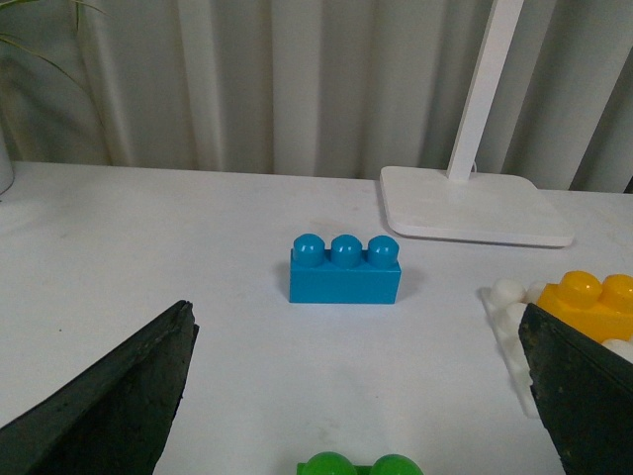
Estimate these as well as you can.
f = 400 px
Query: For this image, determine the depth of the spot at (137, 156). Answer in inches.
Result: 23.7 inches.
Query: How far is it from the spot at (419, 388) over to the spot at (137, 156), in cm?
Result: 52.8 centimeters.
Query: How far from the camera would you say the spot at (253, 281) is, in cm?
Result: 36.8 centimeters.
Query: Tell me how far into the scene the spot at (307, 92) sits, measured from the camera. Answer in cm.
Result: 55.0 centimeters.
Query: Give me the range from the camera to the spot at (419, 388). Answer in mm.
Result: 280 millimeters.
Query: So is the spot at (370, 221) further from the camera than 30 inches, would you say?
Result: No.
